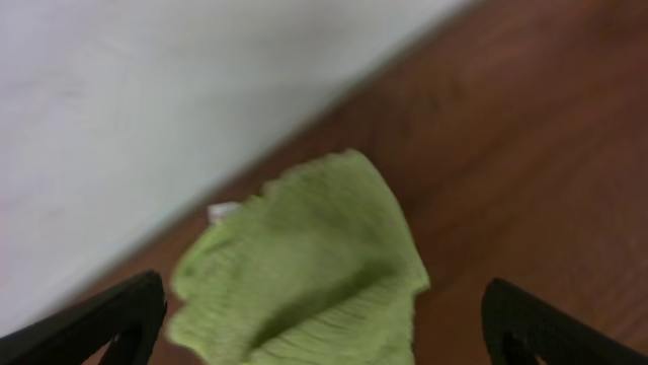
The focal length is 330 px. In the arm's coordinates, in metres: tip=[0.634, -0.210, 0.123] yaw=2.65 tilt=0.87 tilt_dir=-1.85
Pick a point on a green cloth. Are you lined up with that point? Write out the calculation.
Green cloth: pixel (300, 279)
Spot straight below the gripper: (359, 312)
Error right in the picture ≈ -0.037 m
Error up in the picture ≈ 0.019 m
Picture right, in the arm's axes = (cos(yaw), sin(yaw)) = (cos(2.65), sin(2.65)) = (-0.882, 0.472)
Picture up, in the arm's axes = (-sin(yaw), cos(yaw)) = (-0.472, -0.882)
Move = error right × picture right + error up × picture up = -0.037 × (-0.882, 0.472) + 0.019 × (-0.472, -0.882) = (0.024, -0.034) m
Target = tip + move = (0.634, -0.210) + (0.024, -0.034) = (0.658, -0.244) m
Length of the move = √(0.024² + (-0.034)²) = 0.042 m
Lined up (within 0.02 m)? 0.042 ≥ 0.02, so no
